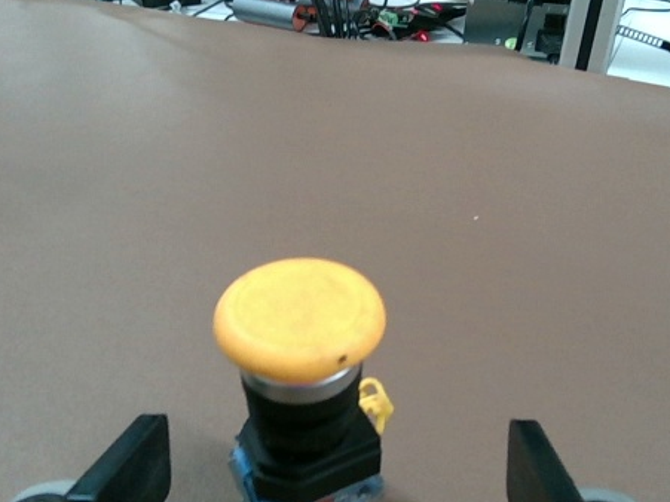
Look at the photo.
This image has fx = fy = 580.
Where along the depth axis is the spot at (381, 260), counting from the camera? -> 27.6 centimeters
Where along the depth axis is the spot at (207, 67), counting from the camera? -> 52.8 centimeters
Where along the depth axis is the spot at (581, 312), counting from the camera? -> 24.3 centimeters
Where along the depth axis is the spot at (349, 345), counting from the camera? -> 12.2 centimeters
